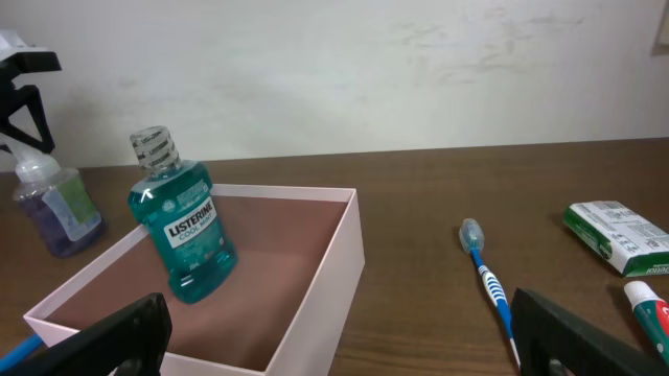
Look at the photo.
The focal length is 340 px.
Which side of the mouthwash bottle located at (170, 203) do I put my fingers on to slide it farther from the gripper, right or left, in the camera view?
right

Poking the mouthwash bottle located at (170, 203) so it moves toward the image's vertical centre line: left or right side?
left

